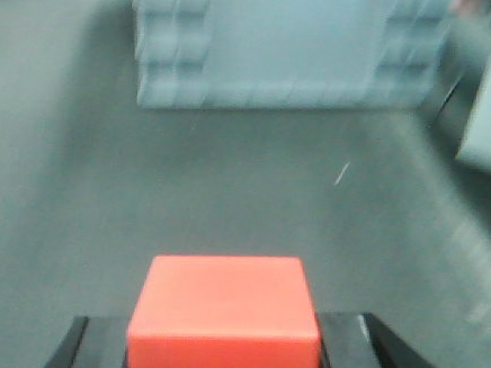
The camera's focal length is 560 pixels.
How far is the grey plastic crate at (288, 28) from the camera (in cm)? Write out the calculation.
Physical span: about 38.4 cm
Opposite edges: (136, 28), (446, 28)
Span in the image = 446 - 136 = 310 px
Depth = focal length * physical span / span in the image = 560 * 38.4 / 310 = 69.4 cm
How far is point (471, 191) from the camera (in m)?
0.58
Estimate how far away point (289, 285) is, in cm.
11.3
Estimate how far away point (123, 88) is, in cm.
75.5
